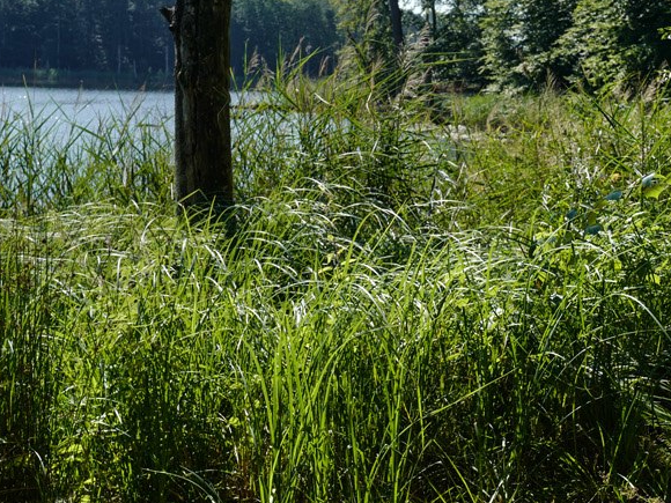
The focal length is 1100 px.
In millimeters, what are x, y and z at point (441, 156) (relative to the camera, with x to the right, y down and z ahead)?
(784, -700, 8044)

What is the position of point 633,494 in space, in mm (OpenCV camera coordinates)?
(1183, 969, 4275)

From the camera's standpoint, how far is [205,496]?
4209 millimetres

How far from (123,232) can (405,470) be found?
2.91m

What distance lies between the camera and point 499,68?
32512 millimetres

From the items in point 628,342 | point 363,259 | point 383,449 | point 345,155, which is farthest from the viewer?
point 345,155

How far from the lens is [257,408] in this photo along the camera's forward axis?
432cm

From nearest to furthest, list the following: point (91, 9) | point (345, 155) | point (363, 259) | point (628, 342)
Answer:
1. point (628, 342)
2. point (363, 259)
3. point (345, 155)
4. point (91, 9)

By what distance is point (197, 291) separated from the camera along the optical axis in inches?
203

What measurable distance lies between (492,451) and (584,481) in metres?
0.41

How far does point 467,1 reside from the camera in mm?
40898

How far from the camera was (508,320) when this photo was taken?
4.81m

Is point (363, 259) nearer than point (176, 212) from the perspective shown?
Yes

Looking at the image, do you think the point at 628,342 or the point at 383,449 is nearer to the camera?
the point at 383,449

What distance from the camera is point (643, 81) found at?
9881mm

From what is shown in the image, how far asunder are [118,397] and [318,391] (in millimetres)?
762

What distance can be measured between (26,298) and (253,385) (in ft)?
3.00

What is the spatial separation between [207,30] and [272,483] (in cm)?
460

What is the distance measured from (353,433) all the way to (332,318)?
2.19 ft

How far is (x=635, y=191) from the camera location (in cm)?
623

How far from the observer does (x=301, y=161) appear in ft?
26.7

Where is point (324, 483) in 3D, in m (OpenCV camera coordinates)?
(-0.03, 0.84, 4.04)
